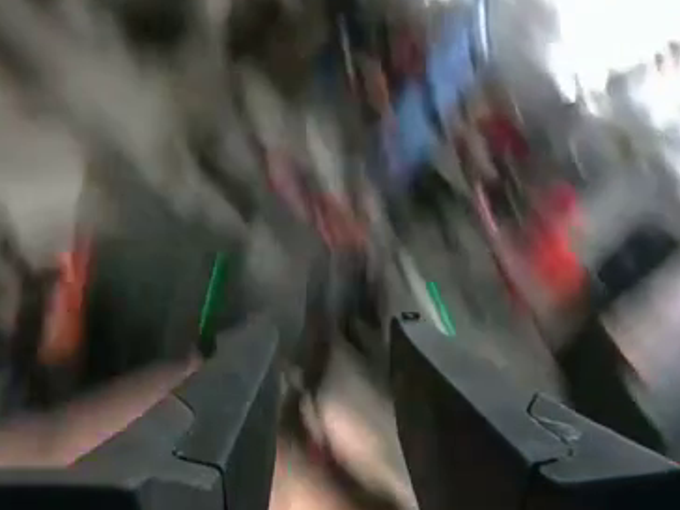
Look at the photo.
What's the as-the-crow-flies distance from the surface at column 591, row 438 to the surface at column 210, row 398? No need to be exact. 4 centimetres
Can you tell me which is farther away, the surface at column 352, row 443 or the surface at column 606, row 497? the surface at column 352, row 443
Compute the depth of the surface at column 497, row 475 in camera coordinates. No need to be exact. 7 centimetres
I'm trying to figure out if the surface at column 290, row 471 or the surface at column 591, row 438 is closer to the camera. Which? the surface at column 591, row 438
Tell me the distance between the surface at column 555, row 0 and the surface at column 606, row 497. No need to be exact. 305 centimetres
Tell me by how much the surface at column 555, row 0 is farther from the camera than the surface at column 210, row 398. No need to be exact. 265 centimetres
distance from the surface at column 352, row 443 to the surface at column 290, row 471? No need to be exact. 16 centimetres
